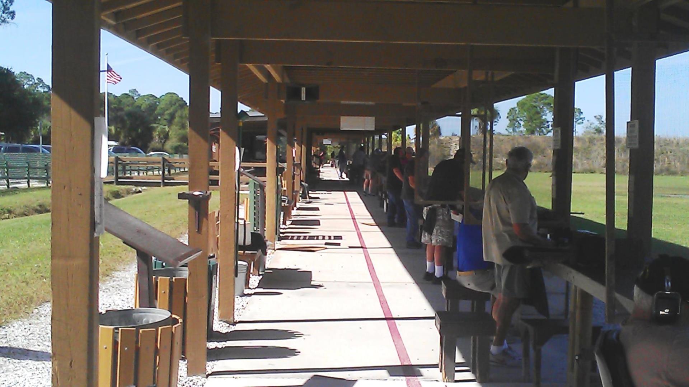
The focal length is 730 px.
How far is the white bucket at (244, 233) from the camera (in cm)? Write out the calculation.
Endpoints: (242, 219), (242, 245)
True size: about 31.7 cm
Size in the image = 245 - 219 = 26 px
Distance = focal length * true size / size in the image = 730 * 31.7 / 26 = 890.0 cm
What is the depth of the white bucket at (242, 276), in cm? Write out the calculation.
Endpoints: (242, 261), (239, 296)
True size: about 39.7 cm
Size in the image = sqrt((242 - 239)^2 + (296 - 261)^2) = 35 px
Distance = focal length * true size / size in the image = 730 * 39.7 / 35 = 828.0 cm
